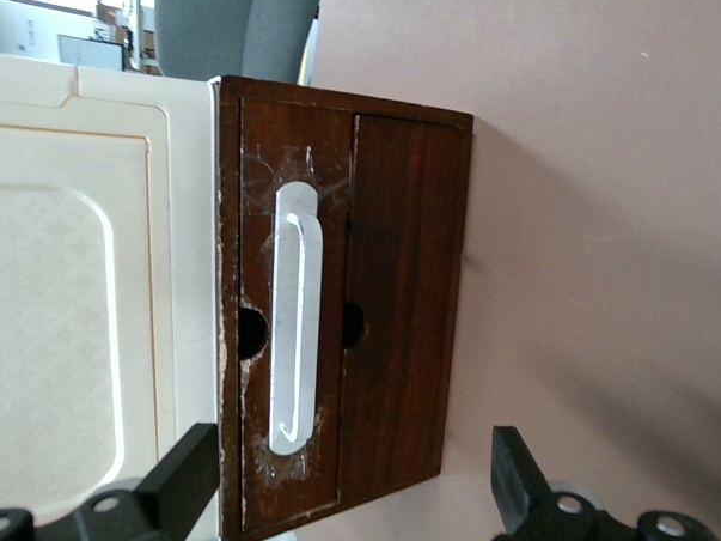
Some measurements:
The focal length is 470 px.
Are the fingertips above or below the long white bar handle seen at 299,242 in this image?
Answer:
In the image, the fingertips are below the long white bar handle seen at 299,242.
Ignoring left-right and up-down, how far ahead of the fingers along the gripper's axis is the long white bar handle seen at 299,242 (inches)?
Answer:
Around 6.6 in forward.
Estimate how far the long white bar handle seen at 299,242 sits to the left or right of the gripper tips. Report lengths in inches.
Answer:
It comes to 1.9 in to the left.
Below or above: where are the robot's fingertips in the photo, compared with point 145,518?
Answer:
In the photo, the robot's fingertips are above point 145,518.
